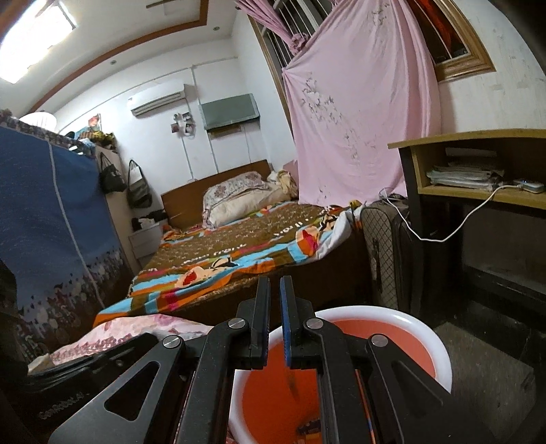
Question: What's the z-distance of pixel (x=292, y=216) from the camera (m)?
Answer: 1.436 m.

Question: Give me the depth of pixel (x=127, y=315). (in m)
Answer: 0.559 m.

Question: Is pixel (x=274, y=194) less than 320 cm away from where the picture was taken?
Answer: Yep.

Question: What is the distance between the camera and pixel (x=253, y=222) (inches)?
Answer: 66.0 in.

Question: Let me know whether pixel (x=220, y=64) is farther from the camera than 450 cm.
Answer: Nope.

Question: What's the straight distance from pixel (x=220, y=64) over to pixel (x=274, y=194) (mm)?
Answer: 2166 mm.

